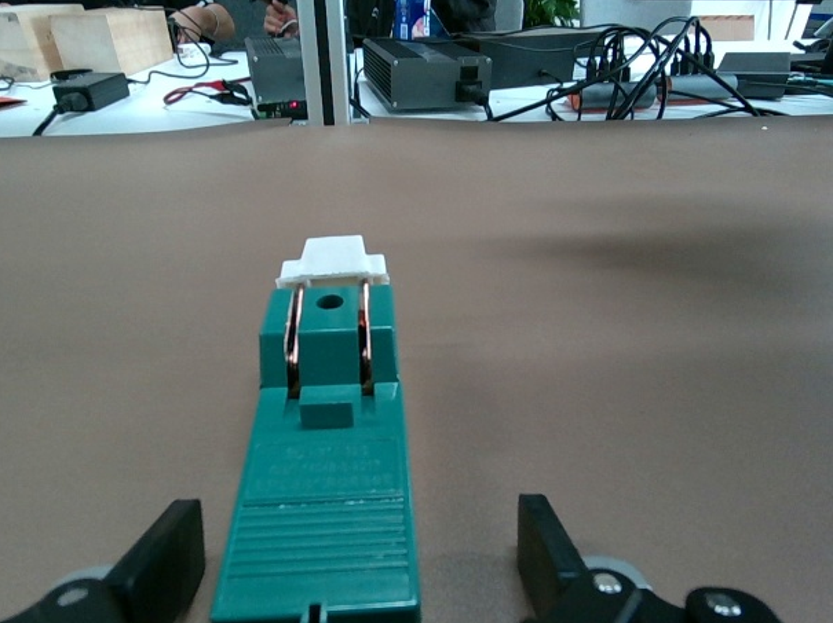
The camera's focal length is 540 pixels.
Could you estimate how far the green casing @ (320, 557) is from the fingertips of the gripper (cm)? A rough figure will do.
5 cm.
